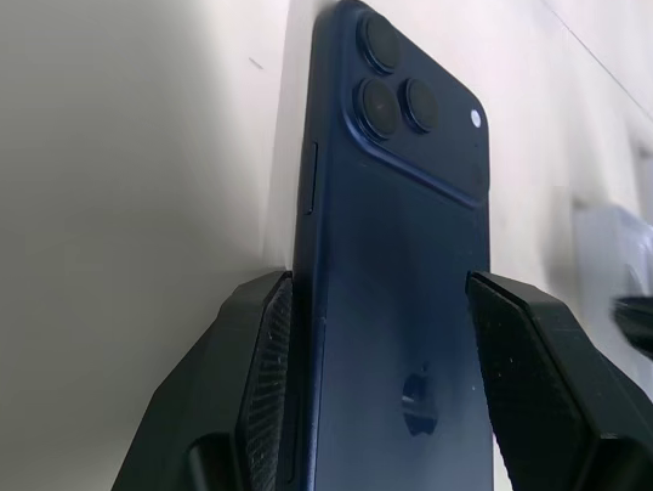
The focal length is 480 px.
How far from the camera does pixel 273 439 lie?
0.263ft

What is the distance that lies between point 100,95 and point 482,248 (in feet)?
0.397

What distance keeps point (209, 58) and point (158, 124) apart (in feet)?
0.067

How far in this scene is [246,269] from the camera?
10.2cm

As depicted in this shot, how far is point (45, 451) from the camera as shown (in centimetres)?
7.4

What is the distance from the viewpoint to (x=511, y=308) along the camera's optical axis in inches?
3.16

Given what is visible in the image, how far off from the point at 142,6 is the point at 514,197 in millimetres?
156

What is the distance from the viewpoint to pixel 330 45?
121 mm

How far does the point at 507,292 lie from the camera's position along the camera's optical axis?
0.084 meters

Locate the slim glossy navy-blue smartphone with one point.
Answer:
(397, 316)

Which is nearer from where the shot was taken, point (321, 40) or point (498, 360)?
point (498, 360)

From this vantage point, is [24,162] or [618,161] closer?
[24,162]

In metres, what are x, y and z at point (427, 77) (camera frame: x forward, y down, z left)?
(0.148, -0.052, -0.032)

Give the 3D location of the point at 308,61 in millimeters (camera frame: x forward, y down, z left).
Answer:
(123, -47, 4)

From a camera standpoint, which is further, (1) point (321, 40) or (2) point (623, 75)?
(2) point (623, 75)

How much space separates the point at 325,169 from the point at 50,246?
0.193ft

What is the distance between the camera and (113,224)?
0.085m

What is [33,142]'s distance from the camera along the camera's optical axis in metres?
0.078
